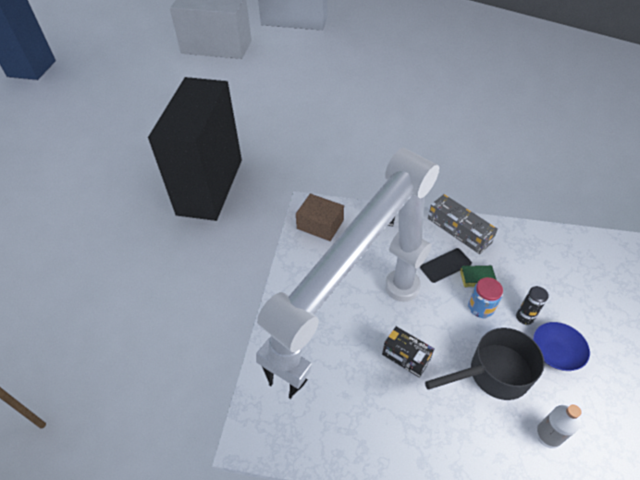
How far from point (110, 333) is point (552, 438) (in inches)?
72.44

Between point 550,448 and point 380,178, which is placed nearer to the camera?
point 550,448

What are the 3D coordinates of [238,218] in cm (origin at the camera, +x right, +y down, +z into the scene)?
(-44.0, -11.5, 267.2)

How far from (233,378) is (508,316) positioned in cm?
117.2

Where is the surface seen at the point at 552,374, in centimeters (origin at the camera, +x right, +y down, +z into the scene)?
(64.1, 36.9, 135.1)

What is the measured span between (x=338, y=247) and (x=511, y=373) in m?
0.70

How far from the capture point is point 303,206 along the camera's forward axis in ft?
5.44

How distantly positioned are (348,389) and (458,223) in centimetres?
65.8

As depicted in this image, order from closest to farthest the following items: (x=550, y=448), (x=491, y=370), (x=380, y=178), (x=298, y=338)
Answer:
(x=298, y=338) → (x=550, y=448) → (x=491, y=370) → (x=380, y=178)

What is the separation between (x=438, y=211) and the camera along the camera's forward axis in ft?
5.43

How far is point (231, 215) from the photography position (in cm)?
268.6

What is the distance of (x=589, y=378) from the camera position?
4.399 feet

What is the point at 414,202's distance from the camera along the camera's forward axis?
1143mm

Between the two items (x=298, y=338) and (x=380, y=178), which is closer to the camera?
(x=298, y=338)

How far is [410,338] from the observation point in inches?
52.87

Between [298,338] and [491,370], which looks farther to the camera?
[491,370]

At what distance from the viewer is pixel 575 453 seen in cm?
121.6

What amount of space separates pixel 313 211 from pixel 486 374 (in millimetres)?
736

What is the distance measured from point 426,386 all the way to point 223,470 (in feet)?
1.79

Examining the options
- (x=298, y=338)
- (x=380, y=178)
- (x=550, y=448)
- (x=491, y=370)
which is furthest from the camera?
(x=380, y=178)

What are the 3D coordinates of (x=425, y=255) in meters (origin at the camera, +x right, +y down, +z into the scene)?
(0.297, 0.044, 1.387)

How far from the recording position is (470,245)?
5.344 ft

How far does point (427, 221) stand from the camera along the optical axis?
1716 mm
